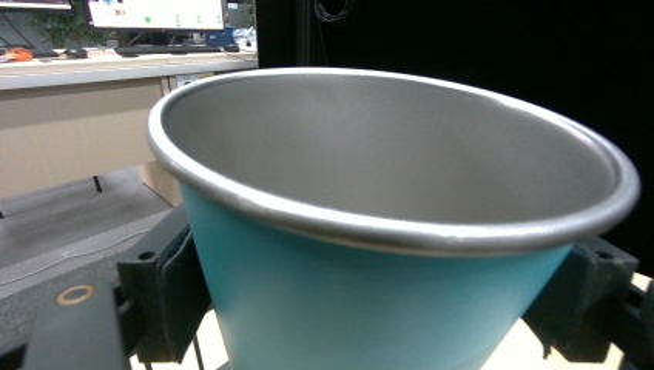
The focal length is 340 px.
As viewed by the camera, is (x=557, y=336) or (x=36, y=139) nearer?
(x=557, y=336)

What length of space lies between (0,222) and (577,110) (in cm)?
228.2

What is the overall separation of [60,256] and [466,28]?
1703 millimetres

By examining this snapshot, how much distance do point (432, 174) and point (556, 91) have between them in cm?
80.9

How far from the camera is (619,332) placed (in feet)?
0.218

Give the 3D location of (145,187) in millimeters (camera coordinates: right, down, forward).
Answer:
(-1053, 11, 1934)

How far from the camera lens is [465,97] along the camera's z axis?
99mm

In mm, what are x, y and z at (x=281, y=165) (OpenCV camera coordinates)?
(-16, -7, 114)

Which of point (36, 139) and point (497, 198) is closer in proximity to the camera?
point (497, 198)

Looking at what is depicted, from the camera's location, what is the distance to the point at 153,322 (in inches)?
2.70

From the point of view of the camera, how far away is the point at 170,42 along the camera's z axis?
1.715 m

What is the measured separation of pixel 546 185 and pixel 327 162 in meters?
0.070

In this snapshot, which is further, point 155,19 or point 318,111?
point 155,19

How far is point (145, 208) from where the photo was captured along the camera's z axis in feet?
5.655

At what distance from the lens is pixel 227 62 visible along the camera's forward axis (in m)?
1.489

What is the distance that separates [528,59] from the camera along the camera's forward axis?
763 mm

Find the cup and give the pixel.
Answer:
[386, 255]

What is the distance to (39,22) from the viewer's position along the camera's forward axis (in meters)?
3.189
